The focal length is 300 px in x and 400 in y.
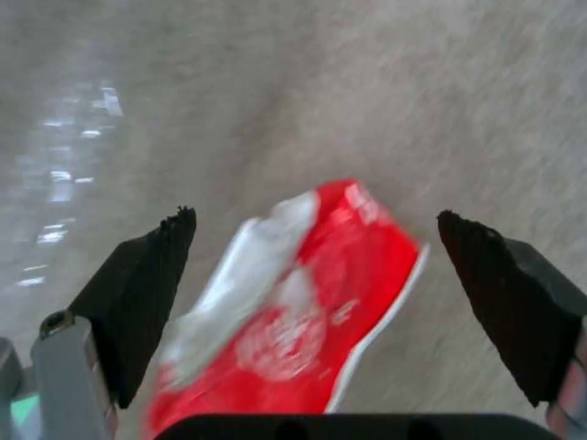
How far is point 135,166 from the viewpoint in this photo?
0.706ft

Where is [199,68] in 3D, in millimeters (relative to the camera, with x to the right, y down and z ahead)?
(-71, -85, 221)

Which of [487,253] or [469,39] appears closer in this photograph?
[487,253]

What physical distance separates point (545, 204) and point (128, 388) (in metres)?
0.252

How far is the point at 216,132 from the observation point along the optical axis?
0.215 metres

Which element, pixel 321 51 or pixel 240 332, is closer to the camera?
pixel 240 332

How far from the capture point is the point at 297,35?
0.221 metres

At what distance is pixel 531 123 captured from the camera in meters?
0.209

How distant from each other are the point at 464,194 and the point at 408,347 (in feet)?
0.287

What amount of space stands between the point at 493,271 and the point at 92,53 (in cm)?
27.4

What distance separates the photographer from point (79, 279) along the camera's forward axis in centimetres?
20.8

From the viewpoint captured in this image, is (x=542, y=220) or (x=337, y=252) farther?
(x=542, y=220)

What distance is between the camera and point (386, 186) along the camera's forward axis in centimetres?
20.7

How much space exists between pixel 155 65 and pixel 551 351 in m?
0.251

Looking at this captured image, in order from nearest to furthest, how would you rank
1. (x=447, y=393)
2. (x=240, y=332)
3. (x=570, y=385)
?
(x=570, y=385), (x=240, y=332), (x=447, y=393)

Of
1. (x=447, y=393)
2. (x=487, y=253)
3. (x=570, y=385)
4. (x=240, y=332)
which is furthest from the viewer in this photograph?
(x=447, y=393)

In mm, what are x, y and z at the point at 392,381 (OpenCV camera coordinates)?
(64, 78, 194)

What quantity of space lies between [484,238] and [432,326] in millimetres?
113

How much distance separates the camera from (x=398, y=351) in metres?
0.196

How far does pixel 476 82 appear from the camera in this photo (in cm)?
21.3

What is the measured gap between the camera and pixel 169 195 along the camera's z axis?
0.212 metres

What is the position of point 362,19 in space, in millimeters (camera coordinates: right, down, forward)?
(50, -113, 220)

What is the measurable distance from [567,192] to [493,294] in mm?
168
